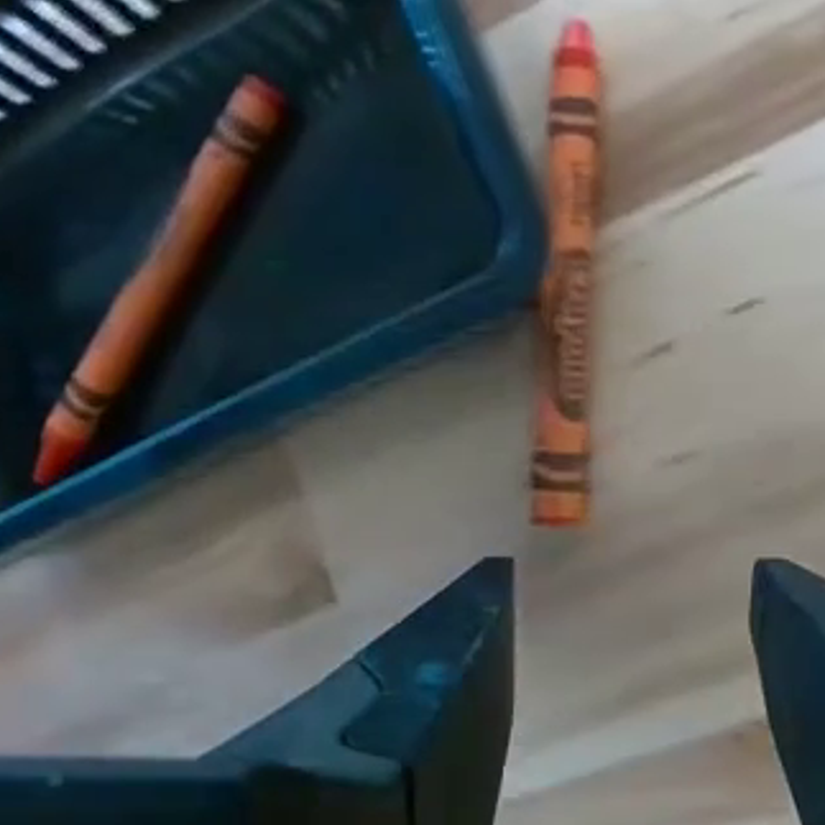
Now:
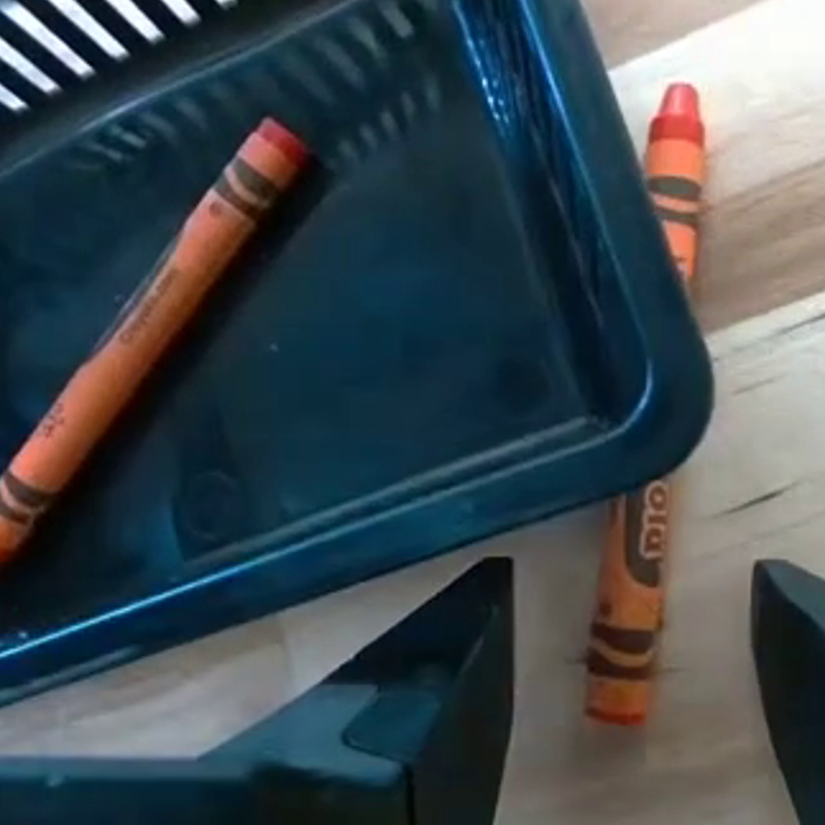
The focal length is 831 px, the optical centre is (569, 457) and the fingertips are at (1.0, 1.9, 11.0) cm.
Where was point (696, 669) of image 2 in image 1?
[620, 481]
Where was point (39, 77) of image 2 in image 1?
[61, 58]
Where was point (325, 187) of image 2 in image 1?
[303, 127]
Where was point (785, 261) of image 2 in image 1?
[672, 156]
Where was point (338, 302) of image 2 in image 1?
[321, 221]
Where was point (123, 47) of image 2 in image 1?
[128, 26]
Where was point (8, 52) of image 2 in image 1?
[36, 39]
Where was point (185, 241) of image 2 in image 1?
[193, 182]
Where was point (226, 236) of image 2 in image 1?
[226, 175]
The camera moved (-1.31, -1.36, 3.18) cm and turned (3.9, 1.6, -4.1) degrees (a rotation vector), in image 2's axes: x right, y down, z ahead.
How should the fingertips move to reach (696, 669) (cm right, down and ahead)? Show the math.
In image 1: (620, 481)
Lens distortion: small
With the camera's turn undone = (620, 481) rotated by (-3.9, -1.6, 4.1) degrees = (593, 540)
Parallax in y = 540 - 669 = -129 px
Pixels from centre = 540 - 457 = 83 px
Depth = (focal length * move down - pixels from centre * move ahead) / parallax = (831 * (-1.36) - 83 * 3.18) / (-129) = (-1130.16 - 263.94) / (-129) = -1394.1 / (-129) = 10.8 cm
Right of the camera = (x - centre x) * depth / focal length = (696 - 569) * 10.8 / 831 = 1.7 cm
Down from the camera = (y - centre y) * depth / focal length = (669 - 457) * 10.8 / 831 = 2.8 cm
Offset = (right, down, depth) - fingertips = (1.7, 2.8, 10.8) - (1.0, 1.9, 11.0) = (0.7, 0.9, -0.2) cm
Would the fingertips close on that exact spot? yes
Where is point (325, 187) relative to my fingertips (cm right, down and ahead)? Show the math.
In image 1: (303, 127)
Lens distortion: small
With the camera's turn undone = (303, 127) rotated by (-3.9, -1.6, 4.1) degrees = (306, 170)
Parallax in x = 306 - 325 = -19 px
Pixels from centre = 306 - 569 = -263 px
Depth = (focal length * move right - pixels from centre * move ahead) / parallax = (831 * (-1.31) - (-263) * 3.18) / (-19) = (-1088.61 - (-836.34)) / (-19) = -252.27 / (-19) = 13.3 cm
Right of the camera = (x - centre x) * depth / focal length = (325 - 569) * 13.3 / 831 = -3.9 cm
Down from the camera = (y - centre y) * depth / focal length = (187 - 457) * 13.3 / 831 = -4.3 cm
Offset = (right, down, depth) - fingertips = (-3.9, -4.3, 13.3) - (1.0, 1.9, 11.0) = (-4.9, -6.2, 2.3) cm
Would the fingertips close on that exact spot? no
